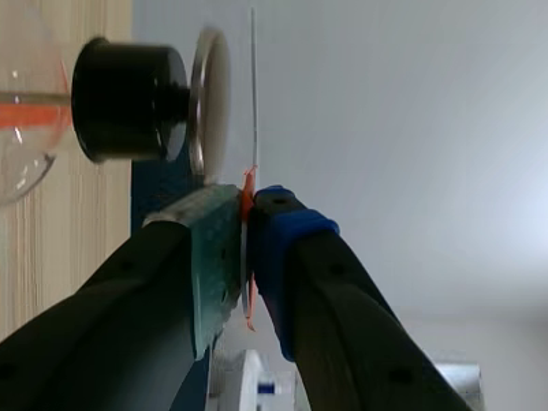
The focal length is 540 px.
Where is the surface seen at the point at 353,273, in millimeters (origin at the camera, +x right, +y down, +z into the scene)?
(14, 12, 91)

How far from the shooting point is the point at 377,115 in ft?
4.568

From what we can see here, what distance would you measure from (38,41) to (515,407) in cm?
270.4

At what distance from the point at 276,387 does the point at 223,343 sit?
33.8 cm

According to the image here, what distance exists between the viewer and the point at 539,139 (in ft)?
4.744

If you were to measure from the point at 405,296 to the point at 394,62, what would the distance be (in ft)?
4.876

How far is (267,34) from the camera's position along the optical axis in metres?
1.181

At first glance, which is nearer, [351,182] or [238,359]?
[351,182]

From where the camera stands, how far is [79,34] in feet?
1.395

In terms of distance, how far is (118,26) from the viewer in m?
0.509

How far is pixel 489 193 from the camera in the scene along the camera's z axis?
66.21 inches

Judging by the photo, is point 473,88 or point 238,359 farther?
point 238,359

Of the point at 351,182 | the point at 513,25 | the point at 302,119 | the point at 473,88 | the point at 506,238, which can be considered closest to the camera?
the point at 513,25

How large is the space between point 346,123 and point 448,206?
567 millimetres

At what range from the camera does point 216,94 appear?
0.530ft

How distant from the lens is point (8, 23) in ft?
1.064

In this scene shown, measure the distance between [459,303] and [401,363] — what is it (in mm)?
2603

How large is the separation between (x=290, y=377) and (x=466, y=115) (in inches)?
66.13

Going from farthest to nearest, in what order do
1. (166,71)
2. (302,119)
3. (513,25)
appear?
(302,119), (513,25), (166,71)

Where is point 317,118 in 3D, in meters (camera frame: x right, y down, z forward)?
(0.117, -0.233, 1.415)

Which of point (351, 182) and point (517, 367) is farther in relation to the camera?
point (517, 367)

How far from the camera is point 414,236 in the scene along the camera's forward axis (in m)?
1.957

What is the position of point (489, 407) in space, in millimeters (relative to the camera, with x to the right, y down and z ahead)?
(1024, 959, 2490)
